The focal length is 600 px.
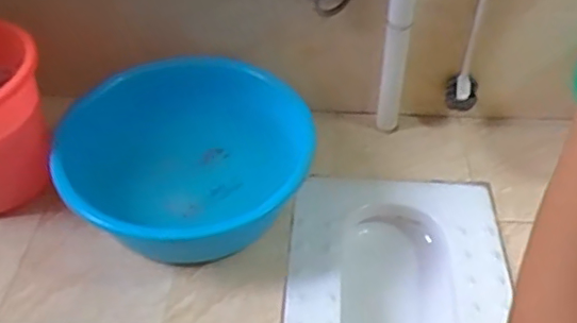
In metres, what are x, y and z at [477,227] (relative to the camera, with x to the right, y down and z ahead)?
(0.391, 0.138, 1.246)

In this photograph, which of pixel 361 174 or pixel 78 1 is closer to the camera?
pixel 78 1

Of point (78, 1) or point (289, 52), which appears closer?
point (78, 1)

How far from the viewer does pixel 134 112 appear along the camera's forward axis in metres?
1.152

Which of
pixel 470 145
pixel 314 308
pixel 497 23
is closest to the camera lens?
pixel 314 308

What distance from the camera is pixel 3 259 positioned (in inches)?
43.92

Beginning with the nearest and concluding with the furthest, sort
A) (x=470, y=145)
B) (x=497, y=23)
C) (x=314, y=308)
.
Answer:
(x=314, y=308), (x=497, y=23), (x=470, y=145)

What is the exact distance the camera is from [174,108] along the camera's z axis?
3.922ft

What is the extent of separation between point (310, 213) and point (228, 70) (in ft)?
1.138

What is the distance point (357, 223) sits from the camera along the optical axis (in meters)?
1.244

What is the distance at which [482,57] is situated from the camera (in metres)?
1.281

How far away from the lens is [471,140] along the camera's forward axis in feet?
4.530

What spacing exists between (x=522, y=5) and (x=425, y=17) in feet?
0.622

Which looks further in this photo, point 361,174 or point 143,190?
point 361,174

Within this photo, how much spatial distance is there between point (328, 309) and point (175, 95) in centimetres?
51.2

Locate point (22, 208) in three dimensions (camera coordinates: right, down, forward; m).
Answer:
(-0.556, 0.099, 1.261)

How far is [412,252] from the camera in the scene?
1.224 m

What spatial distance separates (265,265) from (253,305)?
0.277 ft

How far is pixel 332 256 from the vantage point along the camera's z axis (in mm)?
1184

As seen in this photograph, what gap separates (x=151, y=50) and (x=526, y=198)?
2.811 feet

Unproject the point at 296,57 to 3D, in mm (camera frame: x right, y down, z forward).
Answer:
(17, -226, 1312)

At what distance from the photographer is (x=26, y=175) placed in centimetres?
120.7

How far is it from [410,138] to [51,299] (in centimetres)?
81.7
